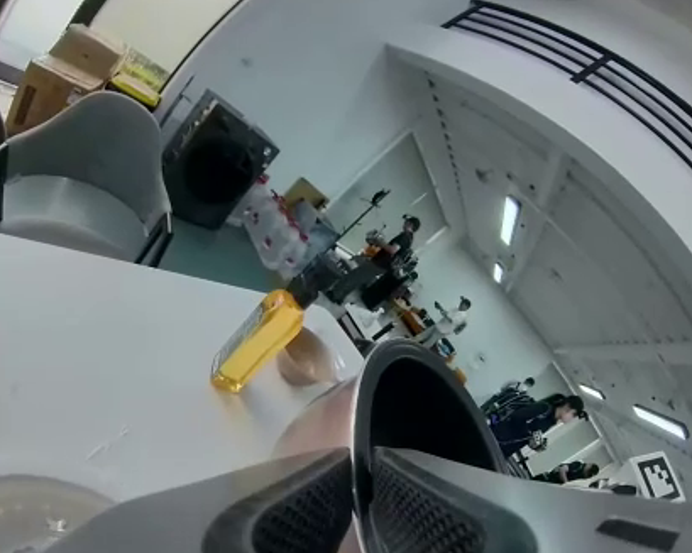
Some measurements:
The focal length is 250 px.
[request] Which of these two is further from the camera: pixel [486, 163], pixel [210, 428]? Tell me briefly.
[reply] Depth comparison of pixel [486, 163] and pixel [210, 428]: the farther is pixel [486, 163].
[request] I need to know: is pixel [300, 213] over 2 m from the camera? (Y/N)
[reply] Y
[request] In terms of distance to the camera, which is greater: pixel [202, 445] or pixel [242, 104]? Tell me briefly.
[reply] Depth comparison of pixel [202, 445] and pixel [242, 104]: the farther is pixel [242, 104].
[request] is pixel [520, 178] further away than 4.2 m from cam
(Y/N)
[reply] N
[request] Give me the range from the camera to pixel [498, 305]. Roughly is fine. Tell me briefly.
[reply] Pixel [498, 305] sits 5.0 m from the camera.
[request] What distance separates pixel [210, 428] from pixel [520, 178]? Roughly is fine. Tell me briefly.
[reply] From pixel [210, 428] to pixel [520, 178] it is 3.8 m.
